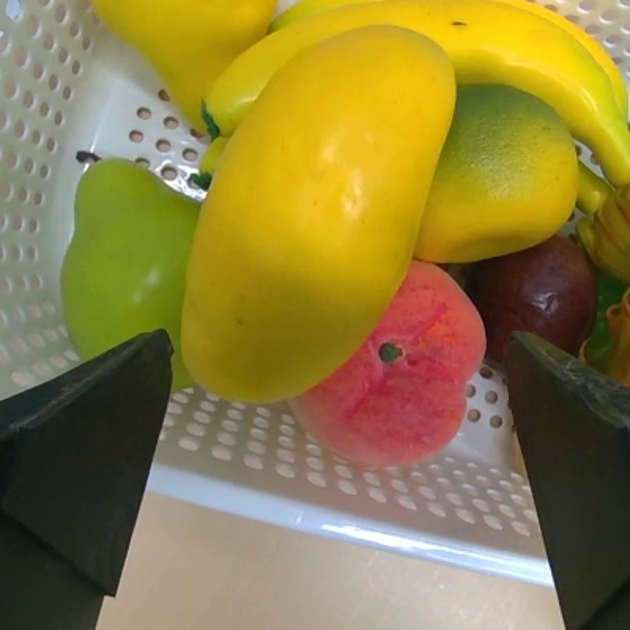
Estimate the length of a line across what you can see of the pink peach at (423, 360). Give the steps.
True span ≈ 7.4 cm
Edges: (343, 455), (473, 303)
Span in the image = √((473 - 343)² + (455 - 303)²) = 200 px
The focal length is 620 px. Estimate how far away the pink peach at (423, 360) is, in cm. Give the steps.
Depth = focal length · true span / span in the image = 620 · 7.4 / 200 = 22.9 cm
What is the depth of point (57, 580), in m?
0.094
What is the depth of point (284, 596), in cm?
27.9
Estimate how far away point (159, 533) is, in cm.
26.9
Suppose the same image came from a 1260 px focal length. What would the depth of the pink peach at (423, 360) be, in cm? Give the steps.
Depth = focal length · true span / span in the image = 1260 · 7.4 / 200 = 46.6 cm
